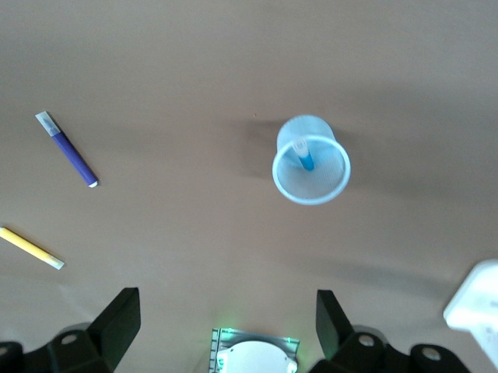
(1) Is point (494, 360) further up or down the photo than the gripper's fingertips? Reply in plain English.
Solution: Point (494, 360) is further down in the photo.
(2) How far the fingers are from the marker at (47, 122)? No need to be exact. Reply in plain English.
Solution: The gap is 44 cm.
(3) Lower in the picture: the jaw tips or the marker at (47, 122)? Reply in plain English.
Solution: The jaw tips are lower in the picture.
